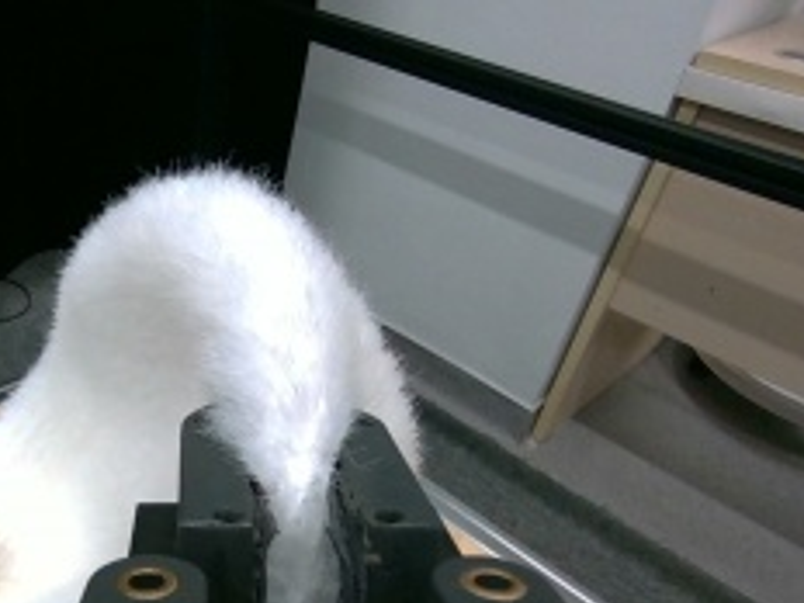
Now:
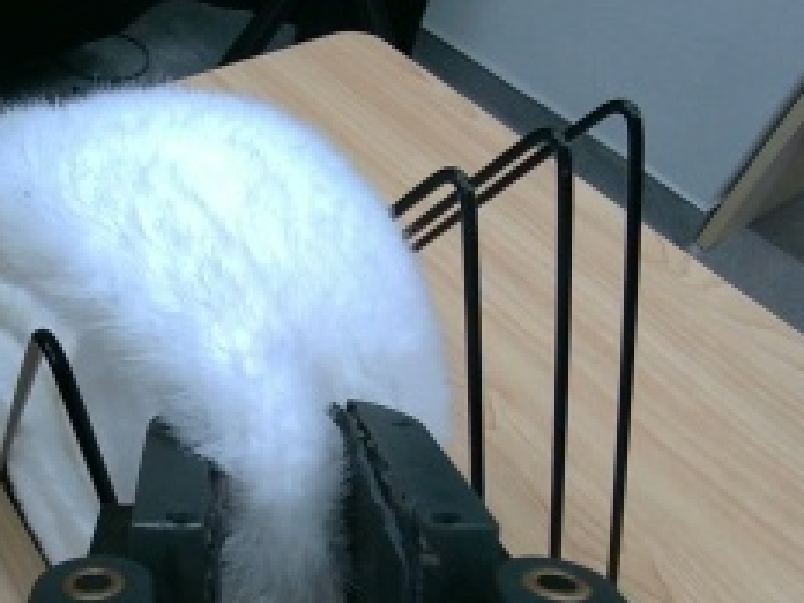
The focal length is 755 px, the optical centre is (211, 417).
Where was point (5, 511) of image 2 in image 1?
out of view
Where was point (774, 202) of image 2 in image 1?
[589, 396]
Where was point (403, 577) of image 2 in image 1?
on the gripper
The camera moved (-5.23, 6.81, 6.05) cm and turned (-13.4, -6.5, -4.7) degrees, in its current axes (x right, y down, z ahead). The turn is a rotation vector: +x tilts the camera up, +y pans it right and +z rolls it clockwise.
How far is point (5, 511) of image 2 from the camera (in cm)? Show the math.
Same point in image 1: out of view, so can't triangulate
Depth ≈ 30.6 cm
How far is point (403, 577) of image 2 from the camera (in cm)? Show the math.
Same point in image 1: it moves with the camera, so can't triangulate
Depth ≈ 7.7 cm
